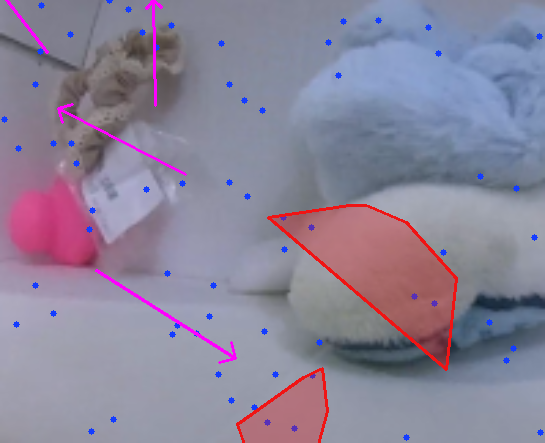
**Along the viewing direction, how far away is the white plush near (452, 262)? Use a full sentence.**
Measured from the camera, the white plush near (452, 262) is 52 mm away.

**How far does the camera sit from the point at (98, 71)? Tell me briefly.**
The depth of the point at (98, 71) is 152 mm.

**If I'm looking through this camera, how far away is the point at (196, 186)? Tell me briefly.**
The point at (196, 186) is at a depth of 157 mm.

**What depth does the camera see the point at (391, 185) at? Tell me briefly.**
The camera depth at the point at (391, 185) is 64 mm.

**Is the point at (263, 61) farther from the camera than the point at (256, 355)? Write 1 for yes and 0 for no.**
1

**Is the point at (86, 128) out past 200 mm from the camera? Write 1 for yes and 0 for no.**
0

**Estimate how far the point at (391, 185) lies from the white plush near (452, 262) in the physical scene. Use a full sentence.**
As the crow flies, the white plush near (452, 262) to the point at (391, 185) is 17 mm.

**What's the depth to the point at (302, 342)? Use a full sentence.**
From the viewpoint of this photo, the point at (302, 342) is 77 mm away.

